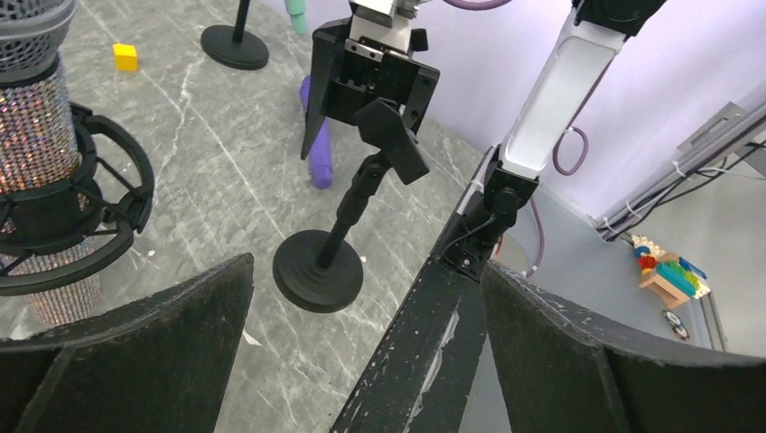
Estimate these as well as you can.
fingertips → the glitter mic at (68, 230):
138 millimeters
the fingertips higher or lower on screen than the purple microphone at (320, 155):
Lower
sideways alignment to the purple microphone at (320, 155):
Left by 87 millimeters
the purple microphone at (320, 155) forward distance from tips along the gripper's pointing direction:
349 millimeters
